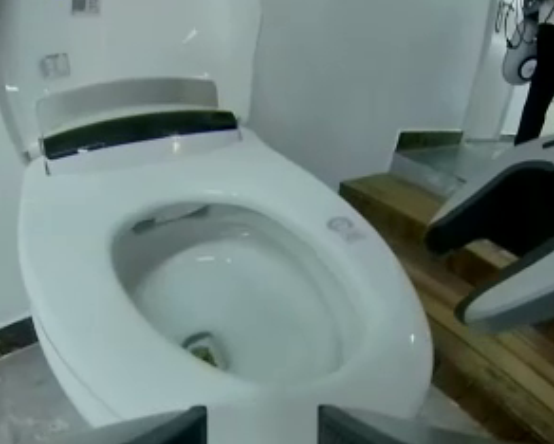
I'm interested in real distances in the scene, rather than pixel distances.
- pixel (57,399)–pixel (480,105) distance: 260.5 cm.
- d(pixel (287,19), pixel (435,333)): 87.2 cm.
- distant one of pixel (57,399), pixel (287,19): Pixel (287,19).
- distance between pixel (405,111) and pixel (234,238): 108.9 cm.
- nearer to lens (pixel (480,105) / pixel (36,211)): Pixel (36,211).
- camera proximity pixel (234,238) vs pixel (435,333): Pixel (234,238).
